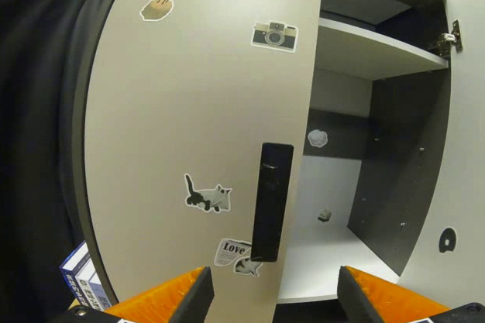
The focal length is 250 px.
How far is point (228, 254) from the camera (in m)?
0.27
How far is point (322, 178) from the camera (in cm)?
57.2
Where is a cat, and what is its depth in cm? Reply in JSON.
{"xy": [211, 199], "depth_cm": 25.1}
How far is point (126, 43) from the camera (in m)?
0.20
